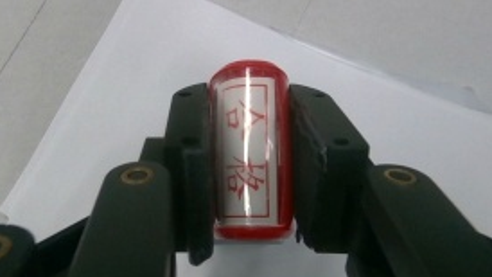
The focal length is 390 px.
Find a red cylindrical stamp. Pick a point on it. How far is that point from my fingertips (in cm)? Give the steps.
Where the fingertips would meet: pixel (238, 139), depth ≈ 10.8 cm
Red cylindrical stamp: pixel (250, 157), depth ≈ 10.3 cm
Forward = object depth - fingertip depth = 10.3 - 10.8 = -0.5 cm
Right of the fingertips ≈ 0.3 cm
Down from the fingertips ≈ 0.5 cm
Total distance = sqrt(forward^2 + right^2 + down^2) = sqrt((-0.5)^2 + 0.3^2 + 0.5^2) = 0.8 cm
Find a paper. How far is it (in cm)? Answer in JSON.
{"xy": [458, 155], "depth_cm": 12.9}
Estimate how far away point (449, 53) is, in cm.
14.0
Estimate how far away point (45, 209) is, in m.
0.132
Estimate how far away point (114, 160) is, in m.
0.134
